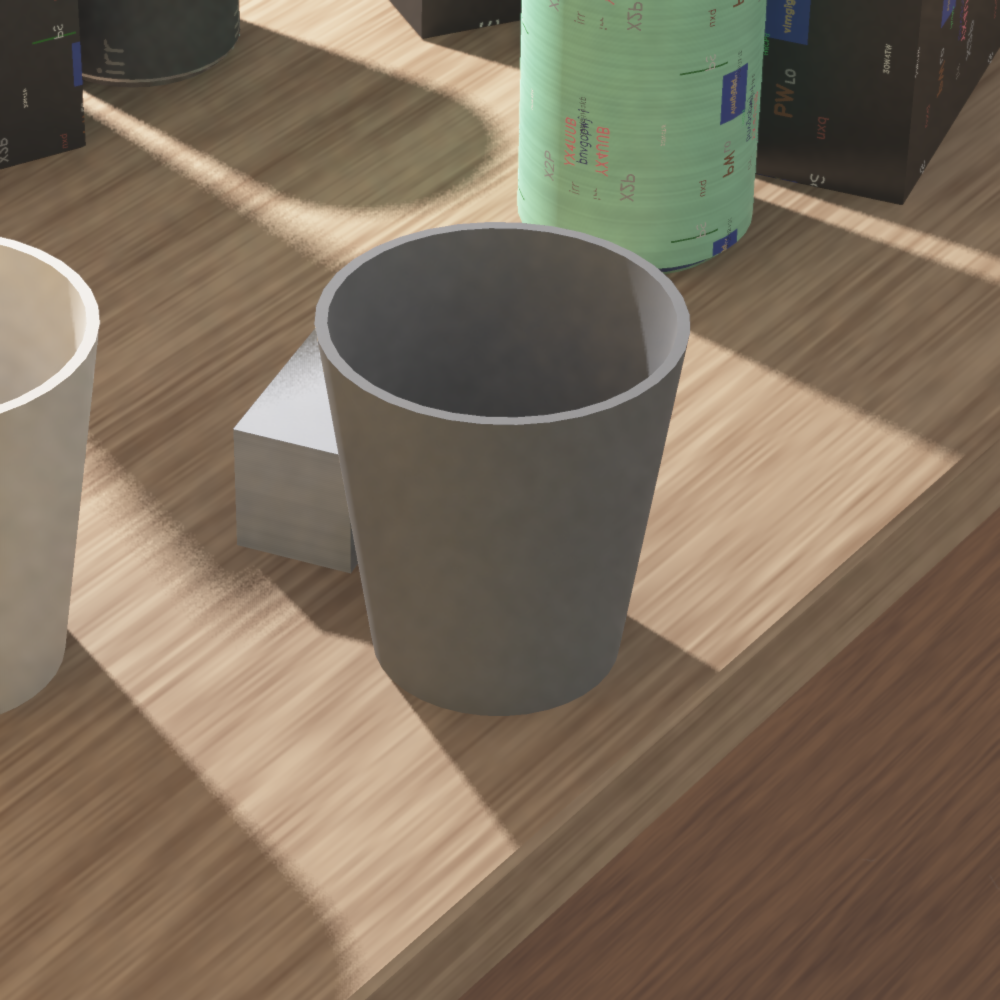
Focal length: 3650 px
Operator: Work out how far the cup at pixel (499, 502) is from the camera's viewpoint.
Robot: 85.0 centimetres
Operator: Quick one: depth of the surface at (945, 88)?
Robot: 112.1 centimetres
Operator: Farther one, the surface at (214, 407) or the surface at (994, 917)?
Robot: The surface at (994, 917)
Operator: Report the point-to-point distance between the surface at (42, 851) and the cup at pixel (499, 502).
Robot: 13.5 centimetres
Operator: What's the z-distance of the surface at (14, 731) from the camera?
Robot: 89.2 centimetres
Operator: What's the distance between the surface at (160, 393) and the surface at (994, 917)?
Robot: 117.3 centimetres
